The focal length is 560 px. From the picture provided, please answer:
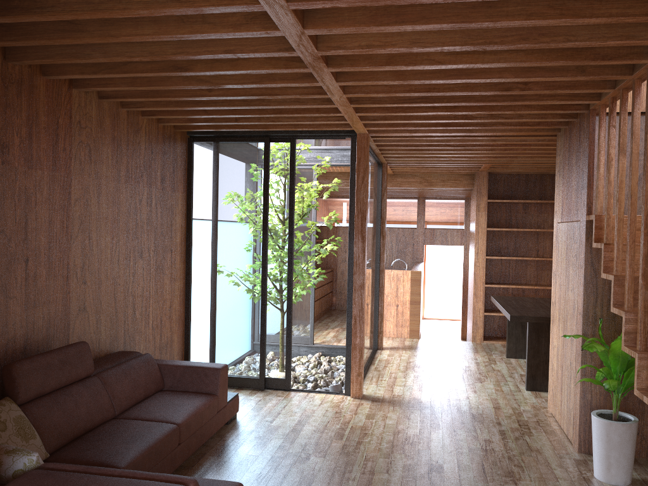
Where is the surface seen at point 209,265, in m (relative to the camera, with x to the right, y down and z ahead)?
(-1.13, 0.18, 5.13)

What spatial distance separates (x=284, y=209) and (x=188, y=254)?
97cm

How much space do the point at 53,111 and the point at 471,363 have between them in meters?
4.87

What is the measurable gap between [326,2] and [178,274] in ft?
11.3

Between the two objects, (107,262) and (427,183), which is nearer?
(107,262)

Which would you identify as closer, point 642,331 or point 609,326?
point 642,331

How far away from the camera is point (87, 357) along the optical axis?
3.31m

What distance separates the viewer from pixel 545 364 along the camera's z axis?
5208 millimetres

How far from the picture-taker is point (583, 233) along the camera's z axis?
3769mm

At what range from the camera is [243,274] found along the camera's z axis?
5074mm

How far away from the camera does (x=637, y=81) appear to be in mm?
2981

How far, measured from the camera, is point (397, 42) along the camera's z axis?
258cm

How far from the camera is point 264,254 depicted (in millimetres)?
5017

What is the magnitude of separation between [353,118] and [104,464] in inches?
110

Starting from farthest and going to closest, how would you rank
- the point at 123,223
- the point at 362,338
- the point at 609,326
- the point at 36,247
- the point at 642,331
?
1. the point at 362,338
2. the point at 123,223
3. the point at 609,326
4. the point at 36,247
5. the point at 642,331

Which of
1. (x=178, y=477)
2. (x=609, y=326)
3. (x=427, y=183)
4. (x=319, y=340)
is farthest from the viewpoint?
(x=427, y=183)

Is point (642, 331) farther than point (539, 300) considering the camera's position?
No

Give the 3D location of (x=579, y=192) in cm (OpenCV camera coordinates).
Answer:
(172, -37, 391)

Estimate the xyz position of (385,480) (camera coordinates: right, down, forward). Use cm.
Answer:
(31, 137, 327)

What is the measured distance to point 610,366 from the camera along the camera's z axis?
3.33 m

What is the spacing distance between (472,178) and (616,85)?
478cm

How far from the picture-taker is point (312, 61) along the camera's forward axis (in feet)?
9.17

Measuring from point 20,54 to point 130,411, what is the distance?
2117 mm
